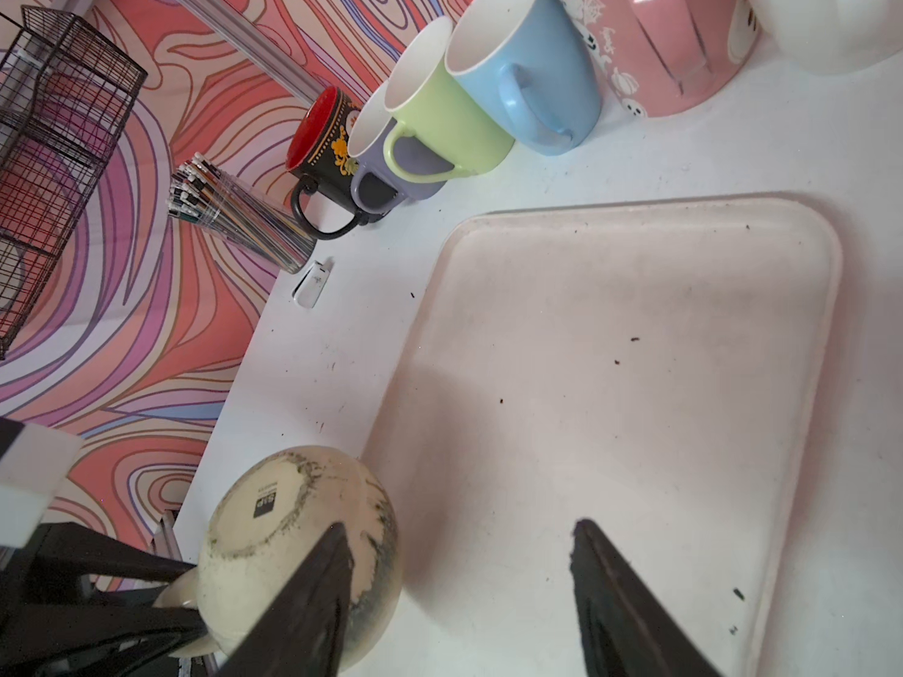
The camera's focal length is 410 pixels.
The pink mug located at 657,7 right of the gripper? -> yep
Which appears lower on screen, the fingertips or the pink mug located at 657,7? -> In the image, the fingertips appear lower than the pink mug located at 657,7.
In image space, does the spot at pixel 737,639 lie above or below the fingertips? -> The spot at pixel 737,639 appears below the fingertips in the photo.
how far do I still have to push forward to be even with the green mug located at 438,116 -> The remaining forward travel before the fingers are even with the green mug located at 438,116 is 11.7 in.
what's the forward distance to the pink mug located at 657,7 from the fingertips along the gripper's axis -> The axial distance from the jaws to the pink mug located at 657,7 is 5.8 in.
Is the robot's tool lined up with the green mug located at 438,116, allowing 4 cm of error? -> nope
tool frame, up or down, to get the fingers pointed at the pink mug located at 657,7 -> To aim directly at the pink mug located at 657,7, the end effector must shift, in its own frame, up.
